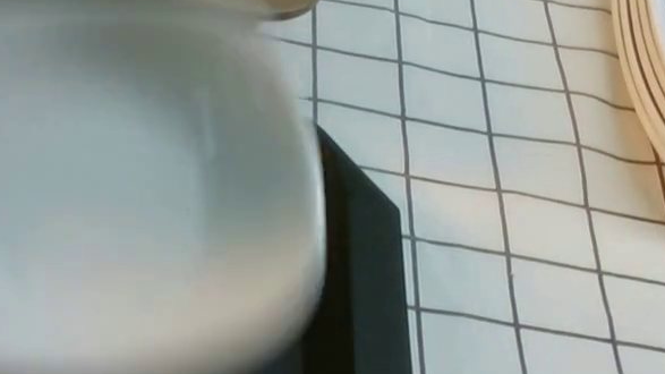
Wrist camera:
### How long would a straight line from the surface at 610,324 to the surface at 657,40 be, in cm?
16.4cm.

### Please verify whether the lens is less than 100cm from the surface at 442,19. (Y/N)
Y.

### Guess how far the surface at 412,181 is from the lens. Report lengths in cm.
52.4cm.

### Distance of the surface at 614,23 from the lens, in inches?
25.0in.

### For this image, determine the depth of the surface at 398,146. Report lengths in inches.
21.1in.

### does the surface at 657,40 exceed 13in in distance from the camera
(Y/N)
Y.

